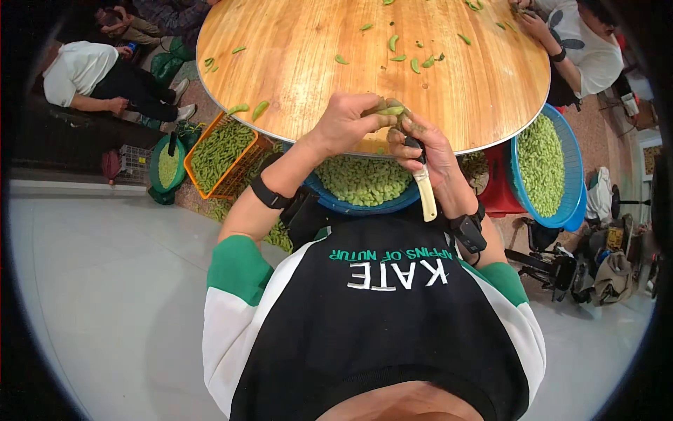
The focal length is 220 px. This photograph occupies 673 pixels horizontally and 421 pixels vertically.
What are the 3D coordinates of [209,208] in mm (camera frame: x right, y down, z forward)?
(-846, 33, 1210)

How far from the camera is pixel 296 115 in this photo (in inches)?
15.00

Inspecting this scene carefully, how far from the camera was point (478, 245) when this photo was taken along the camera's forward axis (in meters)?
0.28

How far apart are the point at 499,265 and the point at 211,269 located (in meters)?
0.44

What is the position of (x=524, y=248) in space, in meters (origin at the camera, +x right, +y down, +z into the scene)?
(1.166, 0.289, 0.966)

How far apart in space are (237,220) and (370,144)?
25.5 cm

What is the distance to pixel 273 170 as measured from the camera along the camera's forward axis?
29.0 cm

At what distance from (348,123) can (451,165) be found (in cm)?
15.8

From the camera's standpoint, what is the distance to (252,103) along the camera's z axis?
0.39m

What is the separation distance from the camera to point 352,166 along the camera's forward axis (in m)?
0.56

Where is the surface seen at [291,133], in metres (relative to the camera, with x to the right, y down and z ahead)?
(-0.090, -0.130, 0.382)

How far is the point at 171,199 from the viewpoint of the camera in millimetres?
1214

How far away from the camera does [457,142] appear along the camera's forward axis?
1.139 ft

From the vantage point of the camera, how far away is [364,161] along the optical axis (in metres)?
0.57

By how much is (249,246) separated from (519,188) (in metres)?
0.68

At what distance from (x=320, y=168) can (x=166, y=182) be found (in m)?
1.24

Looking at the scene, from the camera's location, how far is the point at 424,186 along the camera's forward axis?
30.2cm
